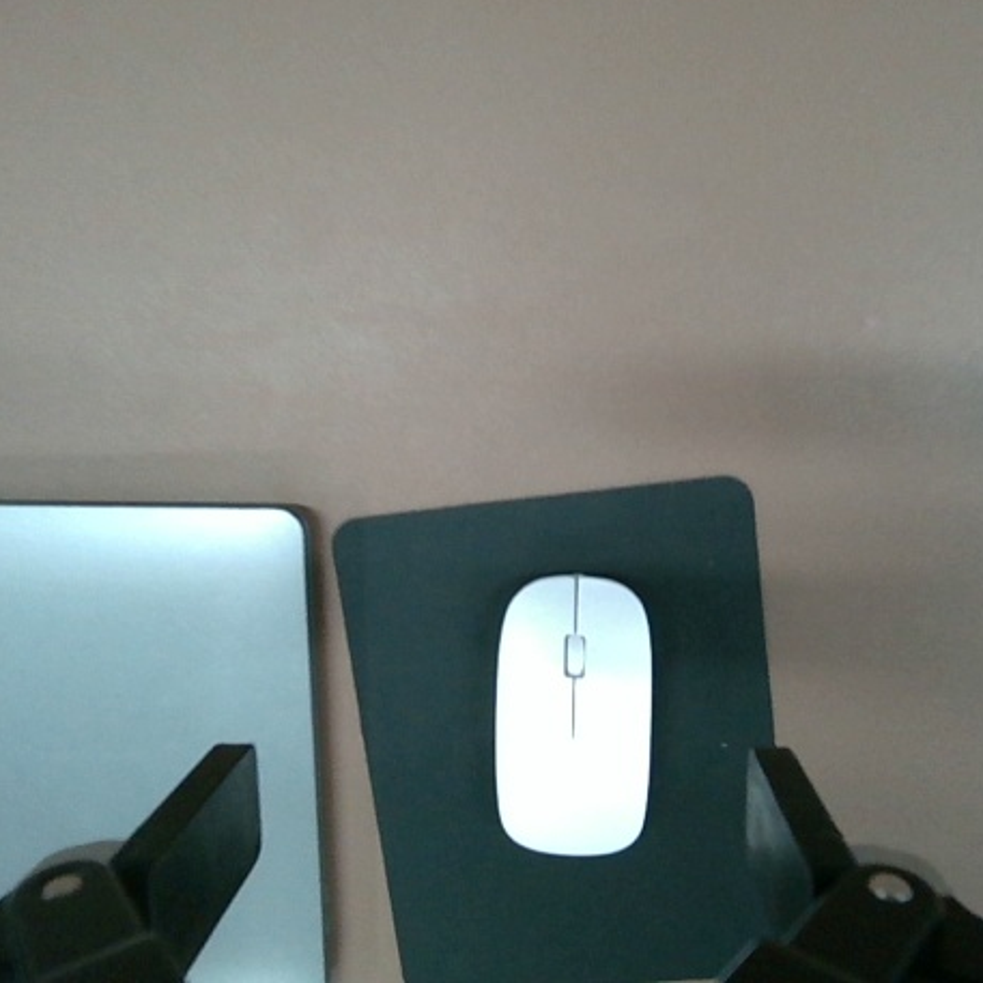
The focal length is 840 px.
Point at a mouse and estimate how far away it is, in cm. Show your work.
Position in the image: (575, 659)
Opposite edges: (574, 575), (574, 855)
Size in the image = 855 − 575 = 280 px
Actual size ≈ 11.1 cm
Distance from the camera = focal length × actual size ÷ size in the image = 840 × 11.1 ÷ 280 = 33.3 cm
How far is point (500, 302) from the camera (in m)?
0.312
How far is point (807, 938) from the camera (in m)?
0.090
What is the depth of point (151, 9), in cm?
30.3
